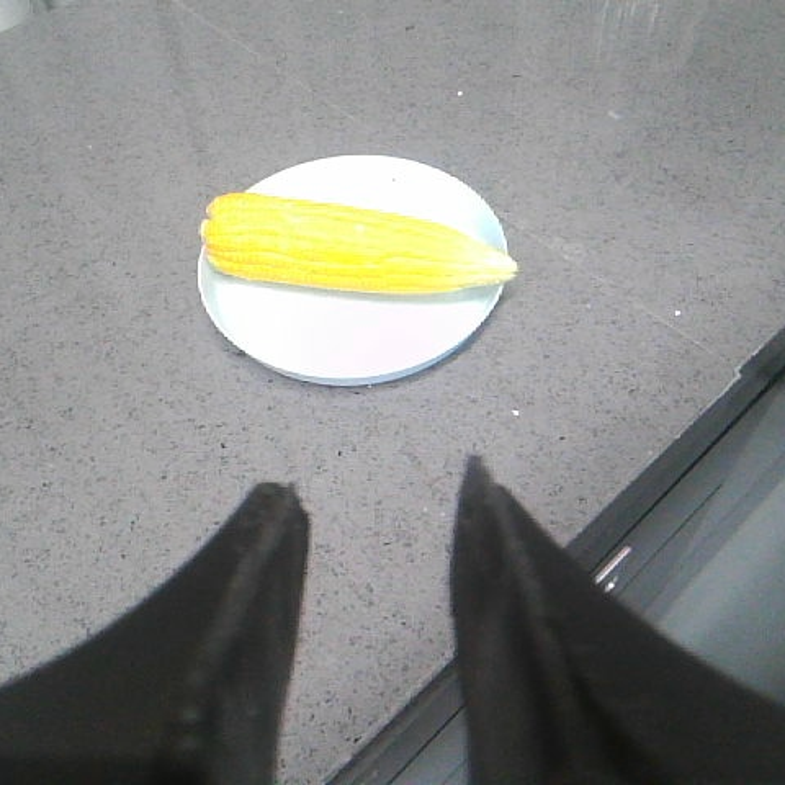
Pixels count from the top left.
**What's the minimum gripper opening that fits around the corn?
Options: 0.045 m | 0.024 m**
0.045 m

